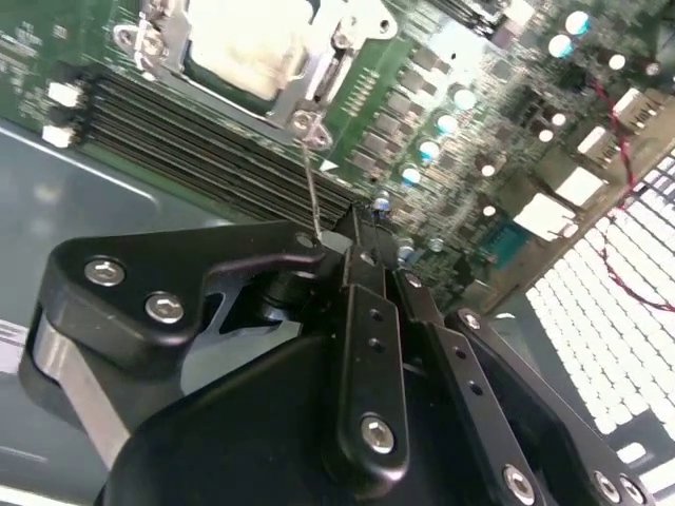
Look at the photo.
sensor-to-thin locking lever near column 311, row 191 distance: 21cm
distance the spot at column 285, row 273 to the spot at column 42, row 382: 5cm
the spot at column 303, row 182 farther than the cpu cover near column 305, row 80 by: 3cm
the seated cpu near column 242, row 49 depth: 17cm
depth reading for the spot at column 285, row 273: 10cm
